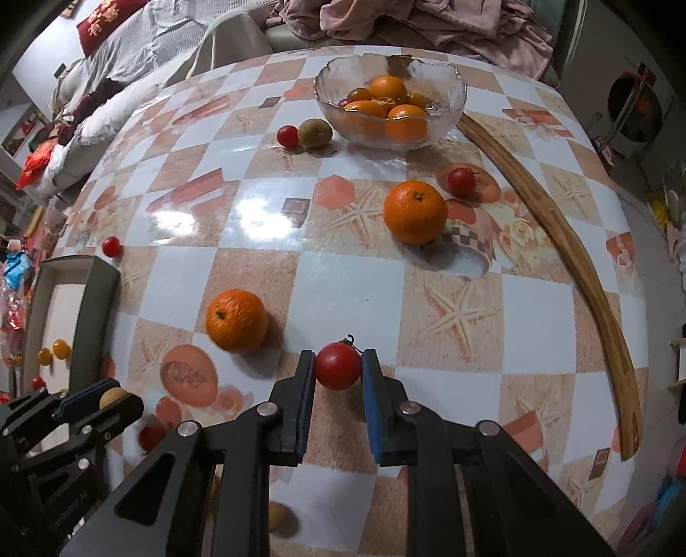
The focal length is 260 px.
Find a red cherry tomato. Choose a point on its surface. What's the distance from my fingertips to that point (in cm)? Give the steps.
Where the fingertips would meet: pixel (338, 365), depth ≈ 12.9 cm
Red cherry tomato: pixel (338, 365), depth ≈ 10.5 cm
Ahead = object depth − fingertip depth = 10.5 − 12.9 = -2.4 cm
Right of the fingertips ≈ 0.0 cm
Down from the fingertips ≈ -0.7 cm
Total distance = √(ahead² + right² + down²) = √((-2.4)² + 0.0² + (-0.7)²) = 2.5 cm
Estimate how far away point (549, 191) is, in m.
0.160
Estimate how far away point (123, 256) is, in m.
0.193
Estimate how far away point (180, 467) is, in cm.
4.5
